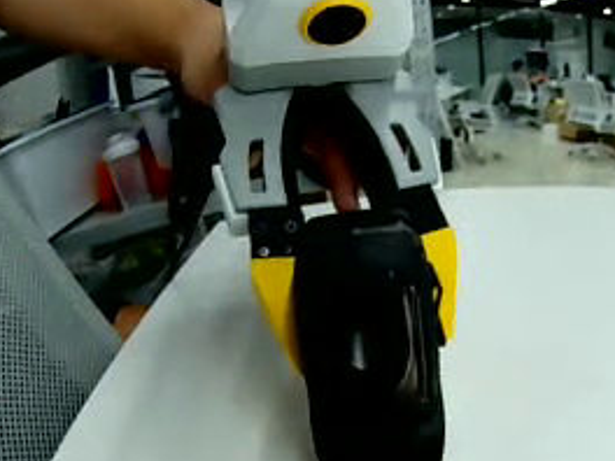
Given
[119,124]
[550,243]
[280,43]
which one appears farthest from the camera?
[119,124]

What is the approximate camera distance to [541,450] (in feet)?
0.523

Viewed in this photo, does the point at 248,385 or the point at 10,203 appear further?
the point at 10,203

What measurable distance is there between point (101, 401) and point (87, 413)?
0.012 metres

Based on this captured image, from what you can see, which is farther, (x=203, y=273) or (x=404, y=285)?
(x=203, y=273)

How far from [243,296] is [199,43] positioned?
0.182 m

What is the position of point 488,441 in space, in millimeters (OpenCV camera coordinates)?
(71, 82, 173)

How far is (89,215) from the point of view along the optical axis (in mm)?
1326

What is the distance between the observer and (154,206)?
1204 millimetres

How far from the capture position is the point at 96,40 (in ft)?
1.058

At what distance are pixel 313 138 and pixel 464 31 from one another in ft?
20.146

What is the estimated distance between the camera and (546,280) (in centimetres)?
30.3

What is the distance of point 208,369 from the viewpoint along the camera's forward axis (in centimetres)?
26.4

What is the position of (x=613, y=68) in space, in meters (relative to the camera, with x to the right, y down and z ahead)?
(3.536, -2.279, 5.059)

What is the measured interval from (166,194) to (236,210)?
1092 mm

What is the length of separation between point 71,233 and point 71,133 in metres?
0.282

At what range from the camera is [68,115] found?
1.271 meters

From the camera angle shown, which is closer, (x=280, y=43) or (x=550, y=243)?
(x=280, y=43)

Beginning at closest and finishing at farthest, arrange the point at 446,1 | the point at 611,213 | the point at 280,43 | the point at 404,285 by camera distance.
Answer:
the point at 404,285 < the point at 280,43 < the point at 611,213 < the point at 446,1

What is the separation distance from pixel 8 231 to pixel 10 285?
1.56 inches

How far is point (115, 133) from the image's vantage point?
4.617ft

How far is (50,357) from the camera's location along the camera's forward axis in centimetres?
27.7

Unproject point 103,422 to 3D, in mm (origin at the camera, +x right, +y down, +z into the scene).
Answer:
(-110, 92, 230)
